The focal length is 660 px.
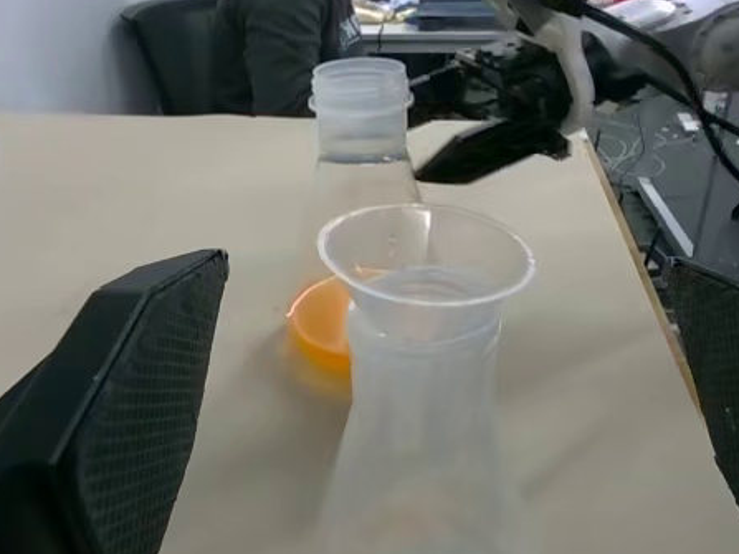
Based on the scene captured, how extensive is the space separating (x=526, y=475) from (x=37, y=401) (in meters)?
0.227

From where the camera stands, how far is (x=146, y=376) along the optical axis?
71 millimetres

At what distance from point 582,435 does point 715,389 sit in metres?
0.208

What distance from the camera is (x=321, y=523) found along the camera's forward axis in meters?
0.240

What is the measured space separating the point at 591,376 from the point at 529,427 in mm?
55

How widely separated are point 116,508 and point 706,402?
73 mm

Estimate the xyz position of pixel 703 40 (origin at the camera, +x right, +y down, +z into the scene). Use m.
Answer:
(0.183, -0.130, 0.340)

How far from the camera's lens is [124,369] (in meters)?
0.067

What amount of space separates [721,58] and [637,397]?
194mm

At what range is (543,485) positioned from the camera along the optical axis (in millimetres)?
255

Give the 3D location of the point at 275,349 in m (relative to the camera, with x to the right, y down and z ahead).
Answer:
(-0.048, 0.037, 0.338)

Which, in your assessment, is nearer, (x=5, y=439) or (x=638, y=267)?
(x=5, y=439)

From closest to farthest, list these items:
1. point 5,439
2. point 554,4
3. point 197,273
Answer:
point 5,439 → point 197,273 → point 554,4

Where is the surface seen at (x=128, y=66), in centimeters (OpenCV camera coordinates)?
(-35.3, -30.8, 95.1)

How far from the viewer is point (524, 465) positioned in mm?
263

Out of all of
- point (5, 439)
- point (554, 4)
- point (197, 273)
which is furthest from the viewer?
point (554, 4)

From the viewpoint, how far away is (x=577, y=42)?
31.7 cm

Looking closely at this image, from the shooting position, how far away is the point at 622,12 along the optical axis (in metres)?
0.352

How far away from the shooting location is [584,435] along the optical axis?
28.0cm

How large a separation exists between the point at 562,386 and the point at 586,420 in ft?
0.080

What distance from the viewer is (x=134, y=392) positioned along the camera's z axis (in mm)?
69
